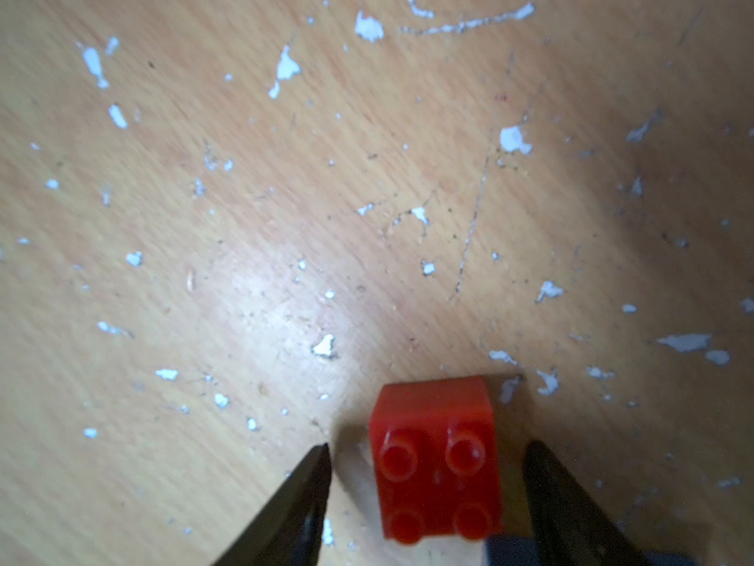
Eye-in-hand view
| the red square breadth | 1.2 inches |
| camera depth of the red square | 3.1 inches |
